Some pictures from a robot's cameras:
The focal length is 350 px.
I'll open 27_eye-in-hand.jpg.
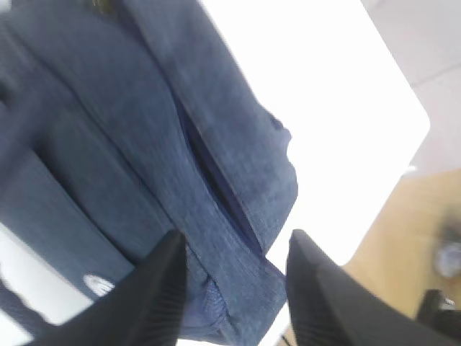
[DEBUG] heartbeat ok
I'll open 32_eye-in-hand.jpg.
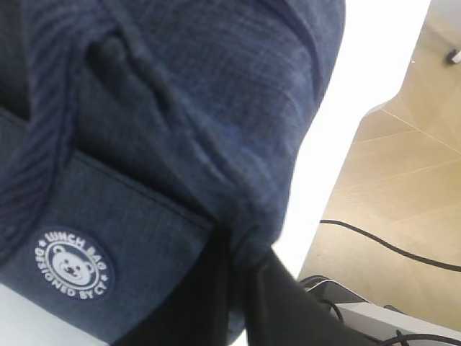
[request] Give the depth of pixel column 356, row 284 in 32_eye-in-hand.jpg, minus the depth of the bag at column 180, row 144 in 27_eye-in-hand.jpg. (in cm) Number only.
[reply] 85.3
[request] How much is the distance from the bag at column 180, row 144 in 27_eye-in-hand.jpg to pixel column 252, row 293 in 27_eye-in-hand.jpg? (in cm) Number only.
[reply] 9.4
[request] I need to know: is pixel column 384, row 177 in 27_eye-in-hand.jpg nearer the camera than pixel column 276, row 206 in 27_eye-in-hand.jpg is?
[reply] No
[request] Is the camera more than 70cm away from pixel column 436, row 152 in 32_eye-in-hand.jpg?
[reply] Yes
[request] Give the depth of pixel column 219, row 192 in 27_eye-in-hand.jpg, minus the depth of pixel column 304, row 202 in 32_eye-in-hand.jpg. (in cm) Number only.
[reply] -6.8
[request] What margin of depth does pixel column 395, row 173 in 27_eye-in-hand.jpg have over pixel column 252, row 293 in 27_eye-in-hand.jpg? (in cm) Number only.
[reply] 41.0
